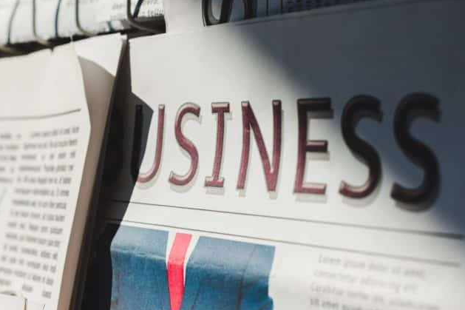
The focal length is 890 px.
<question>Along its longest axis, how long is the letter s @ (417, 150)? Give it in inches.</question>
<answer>Approximately 3.0 inches.</answer>
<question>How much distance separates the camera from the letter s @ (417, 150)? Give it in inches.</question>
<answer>Approximately 23.2 inches.</answer>
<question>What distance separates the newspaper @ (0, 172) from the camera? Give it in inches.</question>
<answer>Approximately 32.6 inches.</answer>
